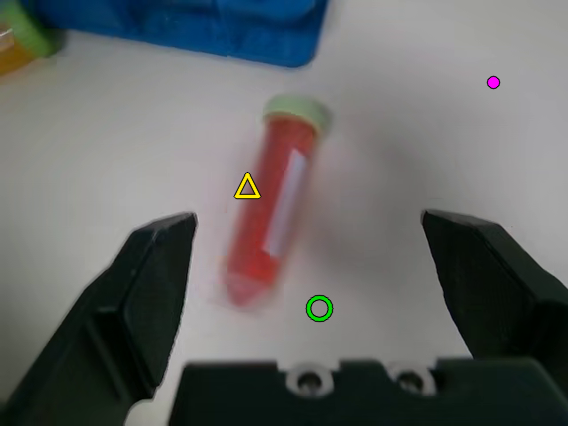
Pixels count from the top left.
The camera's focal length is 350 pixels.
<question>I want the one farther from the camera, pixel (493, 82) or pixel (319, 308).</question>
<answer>pixel (493, 82)</answer>
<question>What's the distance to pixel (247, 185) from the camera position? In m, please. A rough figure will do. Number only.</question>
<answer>0.20</answer>
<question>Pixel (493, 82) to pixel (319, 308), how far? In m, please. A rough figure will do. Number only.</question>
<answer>0.18</answer>
